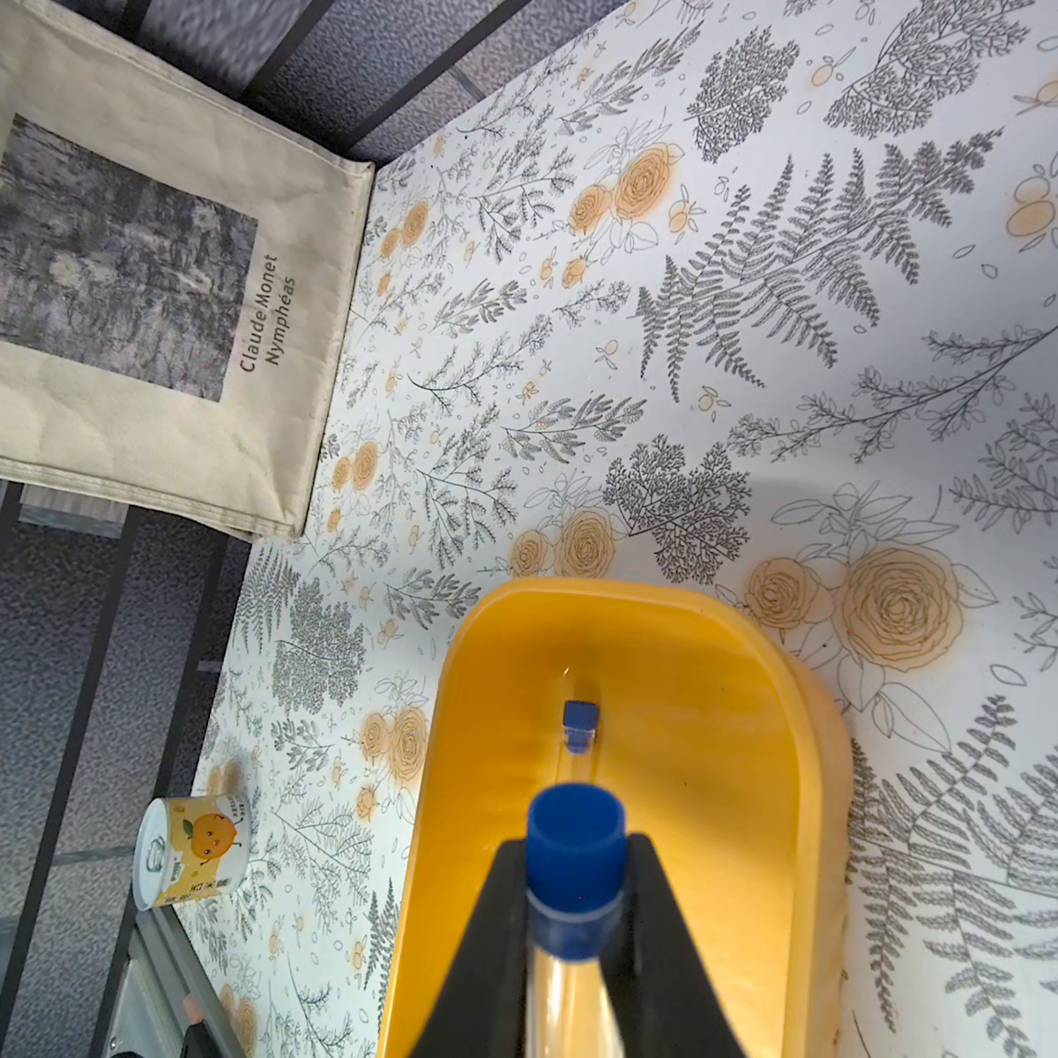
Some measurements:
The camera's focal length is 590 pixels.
the yellow tray at [726, 758] depth (cm) ... 22.9
closer to camera (the small can at [190, 846] vs the floral table cover at [772, 339]) ... floral table cover
the small can at [190, 846] width across (cm) ... 8.8
distance the small can at [190, 846] to the floral table cover at [772, 339] (cm) ... 52.3
